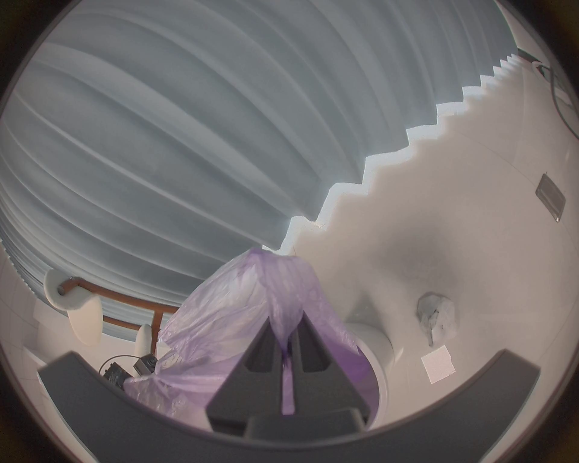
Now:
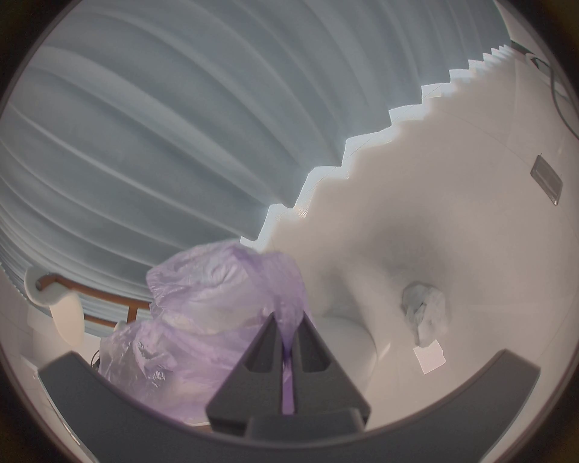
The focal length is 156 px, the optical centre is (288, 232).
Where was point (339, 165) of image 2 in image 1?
[360, 182]
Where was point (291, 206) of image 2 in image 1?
[313, 219]
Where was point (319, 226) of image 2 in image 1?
[341, 239]
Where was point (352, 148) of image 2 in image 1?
[372, 166]
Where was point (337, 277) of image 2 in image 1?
[359, 287]
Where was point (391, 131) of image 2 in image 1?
[408, 151]
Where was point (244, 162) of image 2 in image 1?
[273, 177]
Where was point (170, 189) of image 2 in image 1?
[201, 200]
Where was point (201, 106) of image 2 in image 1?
[235, 123]
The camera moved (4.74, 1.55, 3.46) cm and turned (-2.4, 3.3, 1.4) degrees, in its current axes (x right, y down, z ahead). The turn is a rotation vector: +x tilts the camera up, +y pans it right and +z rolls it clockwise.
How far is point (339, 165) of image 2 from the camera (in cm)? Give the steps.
Match in image 1: (360, 182)
Lens distortion: too large to triangulate
Depth by eye ≈ 47.9 cm
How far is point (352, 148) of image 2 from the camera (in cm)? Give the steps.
Match in image 1: (372, 166)
Lens distortion: too large to triangulate
Depth by eye ≈ 45.4 cm
